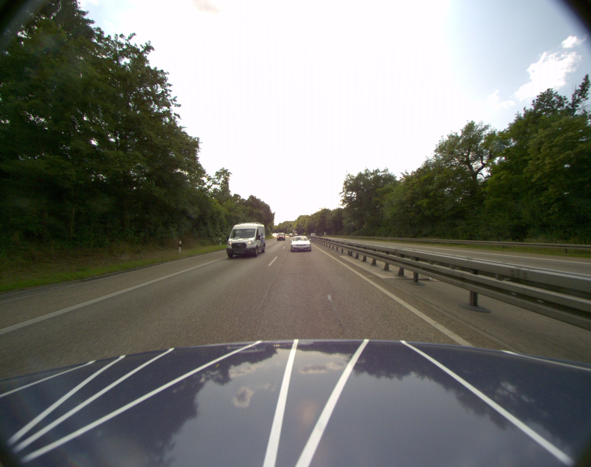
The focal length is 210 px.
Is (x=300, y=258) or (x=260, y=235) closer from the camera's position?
(x=300, y=258)

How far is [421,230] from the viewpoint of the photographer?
33148mm

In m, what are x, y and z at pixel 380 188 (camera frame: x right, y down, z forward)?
(21.81, -12.42, 54.24)

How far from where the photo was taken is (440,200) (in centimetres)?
2603

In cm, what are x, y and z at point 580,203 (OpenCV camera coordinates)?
(1966, -222, 1440)

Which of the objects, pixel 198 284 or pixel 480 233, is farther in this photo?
pixel 480 233

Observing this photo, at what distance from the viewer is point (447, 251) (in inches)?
751

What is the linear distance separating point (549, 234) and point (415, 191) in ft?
55.2

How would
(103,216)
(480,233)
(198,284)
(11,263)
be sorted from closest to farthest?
1. (198,284)
2. (11,263)
3. (103,216)
4. (480,233)

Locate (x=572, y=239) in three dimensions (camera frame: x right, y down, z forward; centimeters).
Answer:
(1989, 23, 1497)

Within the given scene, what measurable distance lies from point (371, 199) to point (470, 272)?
5480 centimetres

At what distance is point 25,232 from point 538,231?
34.2 m

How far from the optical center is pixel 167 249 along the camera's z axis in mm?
17459

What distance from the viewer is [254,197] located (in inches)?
3120

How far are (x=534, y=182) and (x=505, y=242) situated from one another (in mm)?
6822

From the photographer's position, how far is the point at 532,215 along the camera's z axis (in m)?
17.1

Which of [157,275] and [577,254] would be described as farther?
[577,254]

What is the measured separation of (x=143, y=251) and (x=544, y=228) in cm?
3283

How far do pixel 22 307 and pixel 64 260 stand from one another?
20.2 feet

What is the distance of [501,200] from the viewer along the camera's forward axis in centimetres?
1942

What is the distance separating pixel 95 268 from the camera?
395 inches

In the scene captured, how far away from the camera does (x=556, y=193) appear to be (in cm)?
1461

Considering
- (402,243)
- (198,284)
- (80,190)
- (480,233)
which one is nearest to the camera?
(198,284)
